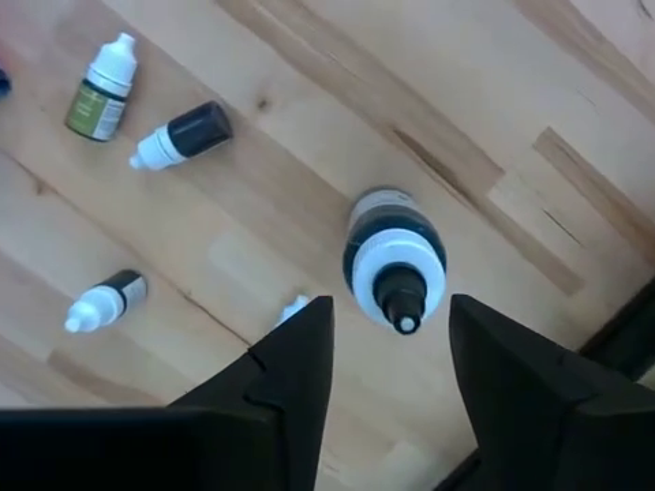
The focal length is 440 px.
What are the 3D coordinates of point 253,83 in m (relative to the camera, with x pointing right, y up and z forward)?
(-0.034, 0.075, 0.207)

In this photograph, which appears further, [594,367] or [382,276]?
[382,276]

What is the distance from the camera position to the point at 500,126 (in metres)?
0.20

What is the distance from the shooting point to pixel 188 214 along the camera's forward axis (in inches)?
8.91

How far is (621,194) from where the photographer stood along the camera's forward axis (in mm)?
203

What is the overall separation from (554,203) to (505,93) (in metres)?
0.06

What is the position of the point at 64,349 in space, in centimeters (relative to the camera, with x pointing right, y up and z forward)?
(-14.4, -5.7, 25.2)

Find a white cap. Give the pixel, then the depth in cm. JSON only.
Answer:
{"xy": [367, 268], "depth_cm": 12.8}

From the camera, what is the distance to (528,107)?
19.8 cm

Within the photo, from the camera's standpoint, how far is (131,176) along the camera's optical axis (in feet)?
0.73

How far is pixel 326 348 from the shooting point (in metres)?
0.09

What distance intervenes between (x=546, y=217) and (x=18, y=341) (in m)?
0.29

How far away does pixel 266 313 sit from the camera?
0.775ft

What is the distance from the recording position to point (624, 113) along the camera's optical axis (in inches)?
7.63

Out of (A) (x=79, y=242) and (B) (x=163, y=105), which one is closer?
(B) (x=163, y=105)

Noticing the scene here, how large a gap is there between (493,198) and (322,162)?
8.4 centimetres

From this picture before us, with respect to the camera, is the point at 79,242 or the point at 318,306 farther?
the point at 79,242

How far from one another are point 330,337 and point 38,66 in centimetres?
20.7
